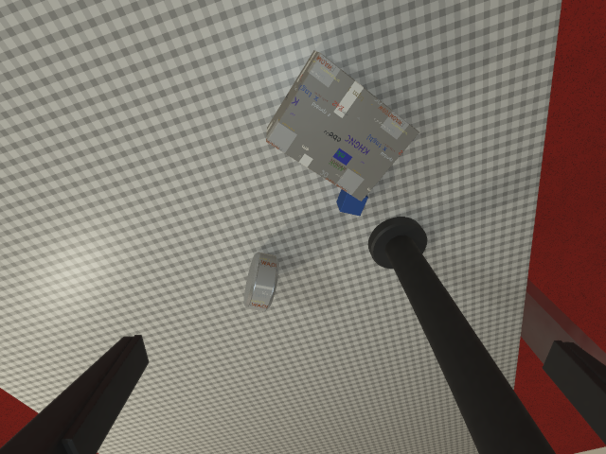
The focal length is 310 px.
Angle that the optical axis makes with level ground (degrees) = 58
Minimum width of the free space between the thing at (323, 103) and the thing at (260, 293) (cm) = 14.7
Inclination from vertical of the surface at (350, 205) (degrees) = 90
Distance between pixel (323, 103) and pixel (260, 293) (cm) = 25.8
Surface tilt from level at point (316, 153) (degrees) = 0
